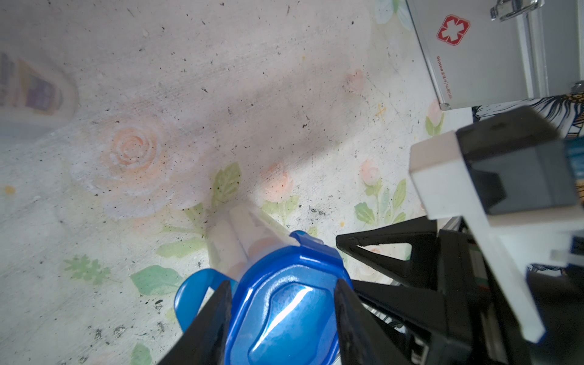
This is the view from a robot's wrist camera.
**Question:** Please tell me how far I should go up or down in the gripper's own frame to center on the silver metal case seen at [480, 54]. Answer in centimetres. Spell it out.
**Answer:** up: ten centimetres

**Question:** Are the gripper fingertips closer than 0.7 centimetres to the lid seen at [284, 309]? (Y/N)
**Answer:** N

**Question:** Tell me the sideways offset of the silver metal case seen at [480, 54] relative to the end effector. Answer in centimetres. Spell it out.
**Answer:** right: twenty-eight centimetres

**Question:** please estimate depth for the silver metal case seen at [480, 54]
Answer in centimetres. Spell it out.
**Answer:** twenty-nine centimetres

